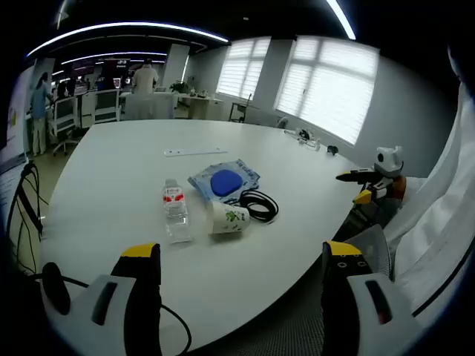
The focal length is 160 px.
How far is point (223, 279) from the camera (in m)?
0.236
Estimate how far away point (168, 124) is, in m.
0.907
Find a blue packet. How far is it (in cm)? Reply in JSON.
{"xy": [223, 179], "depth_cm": 46.0}
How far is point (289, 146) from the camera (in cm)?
117.8
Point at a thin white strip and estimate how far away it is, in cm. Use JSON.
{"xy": [194, 152], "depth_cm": 63.9}
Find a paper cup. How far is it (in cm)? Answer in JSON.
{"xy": [227, 218], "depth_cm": 30.8}
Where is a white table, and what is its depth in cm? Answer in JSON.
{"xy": [111, 170], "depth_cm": 38.1}
